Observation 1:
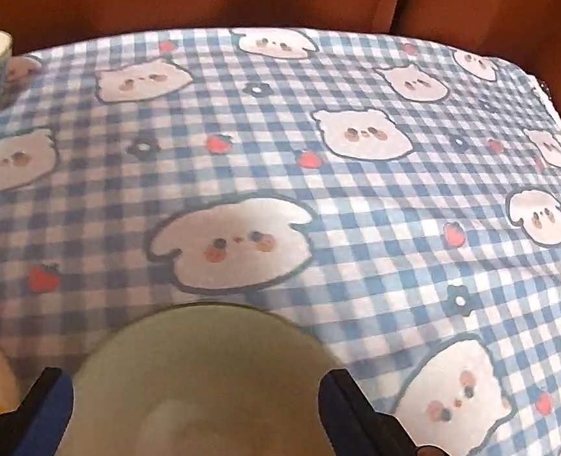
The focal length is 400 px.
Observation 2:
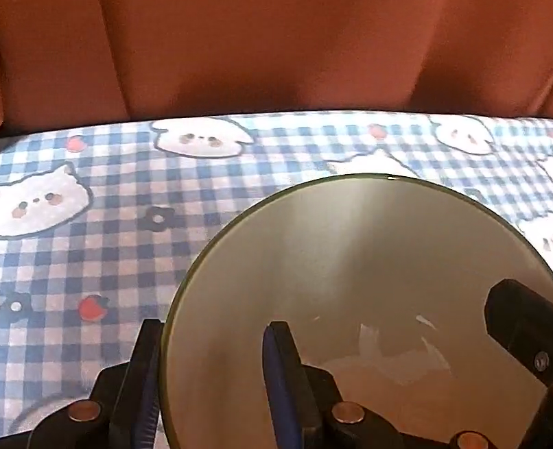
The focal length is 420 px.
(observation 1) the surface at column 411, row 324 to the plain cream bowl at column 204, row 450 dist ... 6.9 inches
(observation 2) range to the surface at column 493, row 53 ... 18.0 inches
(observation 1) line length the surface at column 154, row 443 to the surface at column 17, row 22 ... 19.0 inches
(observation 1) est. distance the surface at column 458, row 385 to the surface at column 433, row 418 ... 1.3 inches
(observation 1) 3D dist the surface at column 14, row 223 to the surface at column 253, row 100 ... 9.8 inches
